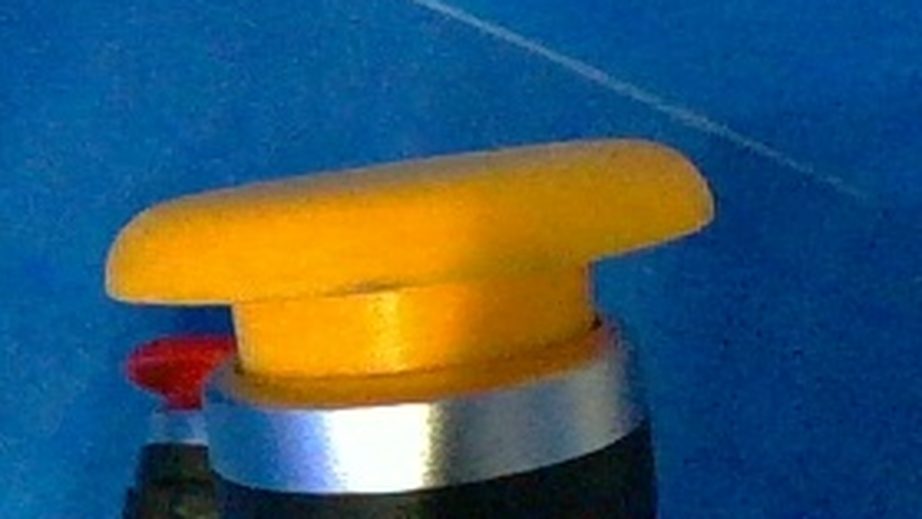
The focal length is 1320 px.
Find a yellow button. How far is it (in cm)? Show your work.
Position in the image: (418, 266)
Edge pixels: (399, 166), (427, 370)
Size in pixels = √((427 − 399)² + (370 − 166)²) = 206 px
Actual size ≈ 1.2 cm
Depth = focal length × actual size / size in pixels = 1320 × 1.2 / 206 = 7.7 cm
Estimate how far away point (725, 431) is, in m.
0.273
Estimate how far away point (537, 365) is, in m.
0.080
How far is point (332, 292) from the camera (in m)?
0.076
